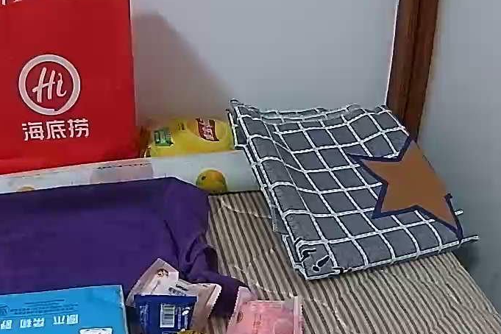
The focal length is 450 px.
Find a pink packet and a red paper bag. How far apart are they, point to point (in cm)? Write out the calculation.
Pink packet: at (270, 322), depth: about 40.8 cm
Red paper bag: at (49, 78), depth: about 55.0 cm
Gap in the image plane: about 38.2 cm
Depth gap = 55.0 - 40.8 = 14.2 cm
Total distance = sqrt(gap in the image plane^2 + depth gap^2) = sqrt(38.2^2 + 14.2^2) = 40.8 cm
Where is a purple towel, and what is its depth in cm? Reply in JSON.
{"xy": [64, 232], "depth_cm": 54.1}
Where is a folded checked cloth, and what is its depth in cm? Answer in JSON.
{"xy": [343, 181], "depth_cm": 58.9}
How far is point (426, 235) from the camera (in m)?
0.511
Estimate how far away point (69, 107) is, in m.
0.576
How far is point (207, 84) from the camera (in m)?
0.723
